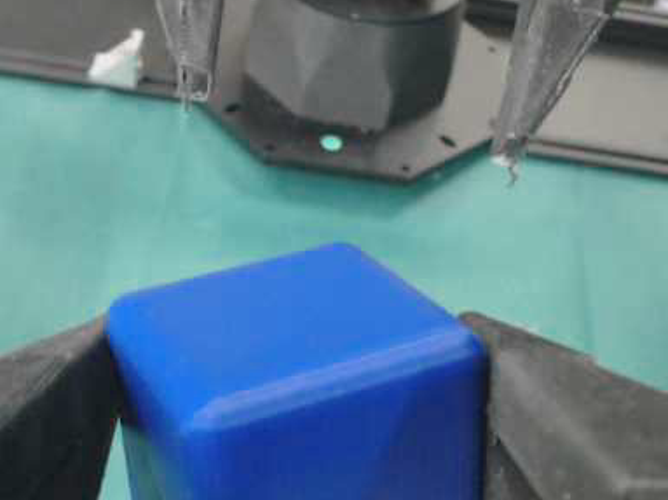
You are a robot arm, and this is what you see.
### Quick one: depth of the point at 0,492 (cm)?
10.6 centimetres

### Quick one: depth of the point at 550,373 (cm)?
12.1 centimetres

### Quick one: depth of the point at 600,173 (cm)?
67.2 centimetres

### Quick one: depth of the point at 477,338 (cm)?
13.4 centimetres

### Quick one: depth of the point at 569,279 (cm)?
61.3 centimetres

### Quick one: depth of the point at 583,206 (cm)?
65.2 centimetres

